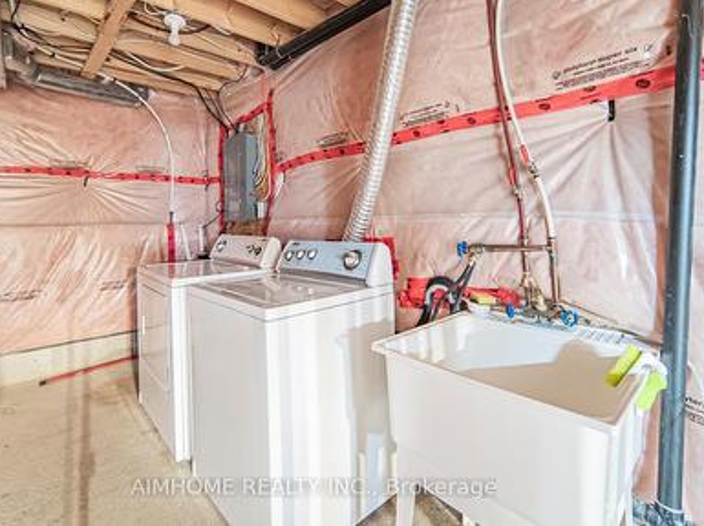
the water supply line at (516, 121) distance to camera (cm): 168.9
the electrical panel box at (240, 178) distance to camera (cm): 320.1
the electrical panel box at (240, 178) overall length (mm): 692
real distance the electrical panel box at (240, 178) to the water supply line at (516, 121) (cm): 205.1
